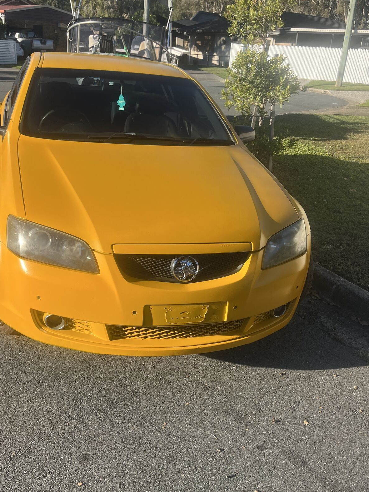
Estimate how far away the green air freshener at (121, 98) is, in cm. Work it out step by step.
Edges: (121, 84), (121, 110)
True size ≈ 20.8 cm
Size in pixels = 110 - 84 = 26 px
Focal length ≈ 530 px
Distance from the camera = focal length * true size / size in pixels = 530 * 20.8 / 26 = 424.0 cm
